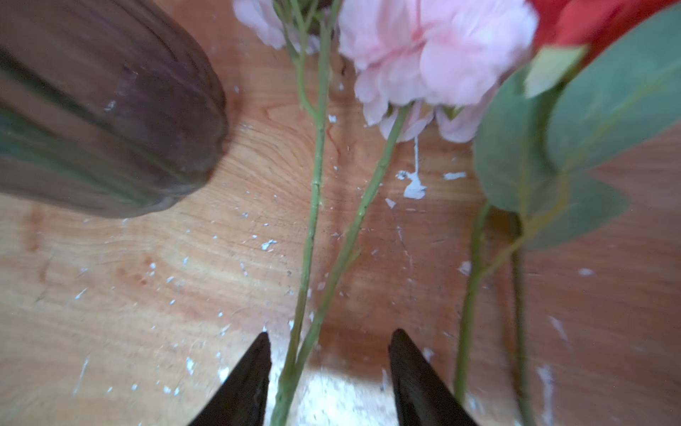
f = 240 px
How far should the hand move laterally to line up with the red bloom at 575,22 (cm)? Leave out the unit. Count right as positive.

8.3

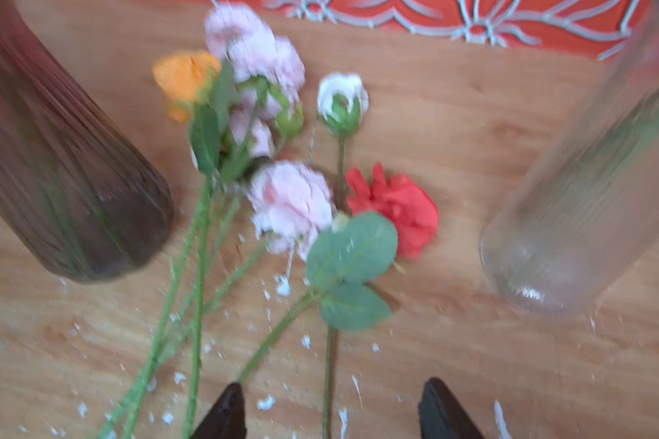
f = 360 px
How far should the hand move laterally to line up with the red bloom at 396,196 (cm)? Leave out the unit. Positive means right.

4.8

